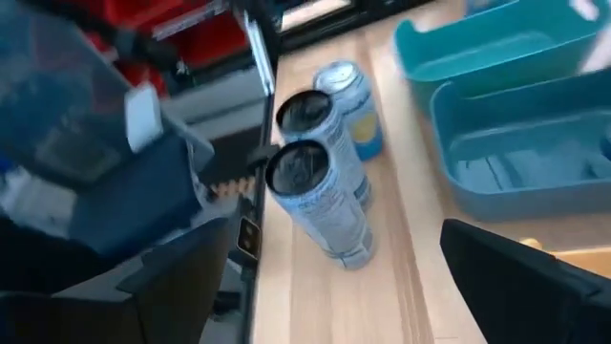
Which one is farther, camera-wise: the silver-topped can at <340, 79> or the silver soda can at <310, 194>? silver-topped can
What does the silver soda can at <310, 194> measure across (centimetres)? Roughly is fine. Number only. 5
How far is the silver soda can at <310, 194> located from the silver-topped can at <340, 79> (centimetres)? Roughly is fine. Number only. 16
